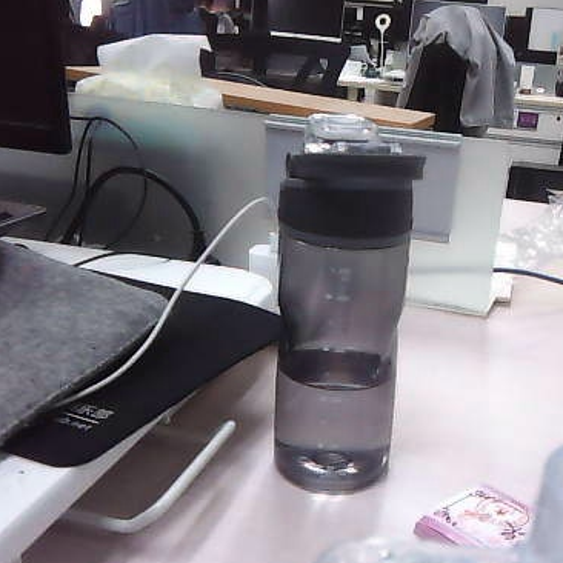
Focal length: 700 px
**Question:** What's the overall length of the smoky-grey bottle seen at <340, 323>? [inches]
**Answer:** 7.6

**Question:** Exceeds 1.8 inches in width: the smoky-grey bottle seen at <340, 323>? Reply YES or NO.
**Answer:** YES

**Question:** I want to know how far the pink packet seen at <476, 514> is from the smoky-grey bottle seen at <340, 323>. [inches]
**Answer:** 5.0

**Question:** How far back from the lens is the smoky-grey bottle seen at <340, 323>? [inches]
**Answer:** 14.3

